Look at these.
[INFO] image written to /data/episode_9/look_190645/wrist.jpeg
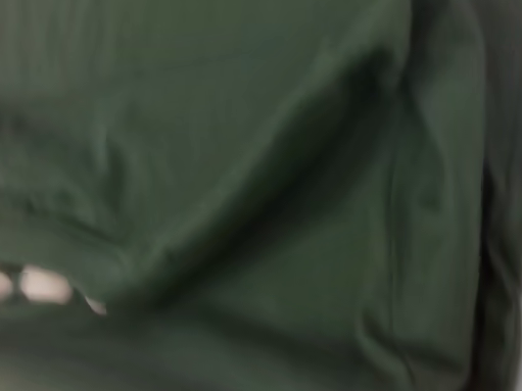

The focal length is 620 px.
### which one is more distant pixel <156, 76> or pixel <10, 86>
Between pixel <10, 86> and pixel <156, 76>, the one that lies farther from the camera is pixel <10, 86>.

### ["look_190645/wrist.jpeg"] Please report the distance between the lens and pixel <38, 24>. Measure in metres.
The depth of pixel <38, 24> is 0.389 m.

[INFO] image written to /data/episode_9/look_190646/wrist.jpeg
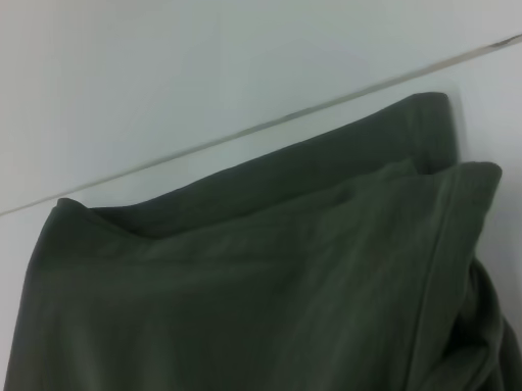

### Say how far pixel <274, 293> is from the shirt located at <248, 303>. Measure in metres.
The distance separating pixel <274, 293> and the shirt located at <248, 303> is roughly 0.014 m.

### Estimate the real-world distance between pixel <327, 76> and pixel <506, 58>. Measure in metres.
From pixel <327, 76> to pixel <506, 58> it is 0.093 m.

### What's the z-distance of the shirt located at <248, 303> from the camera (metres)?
By my estimate, the shirt located at <248, 303> is 0.290 m from the camera.

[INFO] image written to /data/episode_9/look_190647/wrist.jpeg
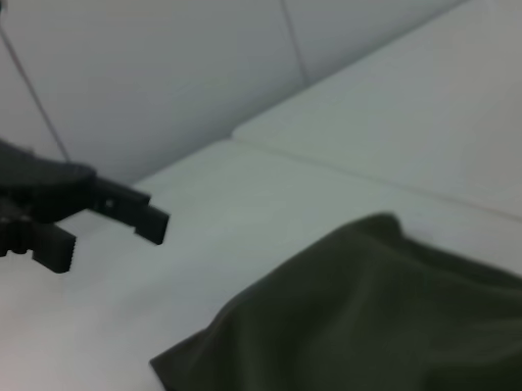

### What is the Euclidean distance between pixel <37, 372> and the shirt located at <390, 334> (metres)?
A straight line from pixel <37, 372> to the shirt located at <390, 334> would be 0.287 m long.

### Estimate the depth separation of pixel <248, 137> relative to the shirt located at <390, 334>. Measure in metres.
Pixel <248, 137> is farther from the camera than the shirt located at <390, 334> by 0.423 m.

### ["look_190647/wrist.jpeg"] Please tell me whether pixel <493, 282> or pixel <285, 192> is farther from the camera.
Between pixel <493, 282> and pixel <285, 192>, the one lying at greater depth is pixel <285, 192>.

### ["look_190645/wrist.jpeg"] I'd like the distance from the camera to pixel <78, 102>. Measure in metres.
The distance from the camera to pixel <78, 102> is 0.363 m.

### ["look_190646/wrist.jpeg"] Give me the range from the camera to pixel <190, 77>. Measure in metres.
In camera coordinates, pixel <190, 77> has a depth of 0.408 m.

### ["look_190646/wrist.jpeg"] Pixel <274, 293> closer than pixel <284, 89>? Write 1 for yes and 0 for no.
1

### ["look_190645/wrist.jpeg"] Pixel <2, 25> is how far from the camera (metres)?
The z-distance from the camera to pixel <2, 25> is 0.409 m.

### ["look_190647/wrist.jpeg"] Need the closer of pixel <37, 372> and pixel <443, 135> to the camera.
Between pixel <443, 135> and pixel <37, 372>, the nearer to the camera turns out to be pixel <37, 372>.

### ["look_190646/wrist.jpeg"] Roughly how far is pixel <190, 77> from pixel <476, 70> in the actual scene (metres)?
The actual distance between pixel <190, 77> and pixel <476, 70> is close to 0.191 m.

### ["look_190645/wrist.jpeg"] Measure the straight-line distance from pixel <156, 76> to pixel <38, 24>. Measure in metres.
distance from pixel <156, 76> to pixel <38, 24> is roughly 0.103 m

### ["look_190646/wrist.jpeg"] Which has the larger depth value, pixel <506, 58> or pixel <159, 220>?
As for pixel <506, 58> and pixel <159, 220>, the farther away is pixel <159, 220>.

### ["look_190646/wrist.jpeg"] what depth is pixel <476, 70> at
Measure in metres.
Looking through the camera, pixel <476, 70> is about 0.285 m away.

